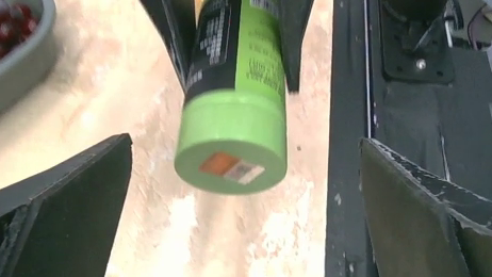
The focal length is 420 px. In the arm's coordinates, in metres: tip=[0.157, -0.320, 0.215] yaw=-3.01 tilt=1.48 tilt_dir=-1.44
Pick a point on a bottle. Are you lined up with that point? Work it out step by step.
Bottle: at (234, 93)
Spot straight below the gripper: (251, 272)
Gap right in the picture ~ -0.005 m
Gap up in the picture ~ 0.032 m
Picture right, in the arm's axes = (cos(yaw), sin(yaw)) = (cos(-3.01), sin(-3.01)) = (-0.991, -0.131)
Picture up, in the arm's axes = (-sin(yaw), cos(yaw)) = (0.131, -0.991)
Move = gap right * picture right + gap up * picture up = -0.005 * (-0.991, -0.131) + 0.032 * (0.131, -0.991) = (0.009, -0.031) m
Target = tip + move = (0.157, -0.320) + (0.009, -0.031) = (0.166, -0.351) m
Length of the move = sqrt(0.009**2 + (-0.031)**2) = 0.032 m
Lined up (within 0.02 m)? 0.032 >= 0.02, so no
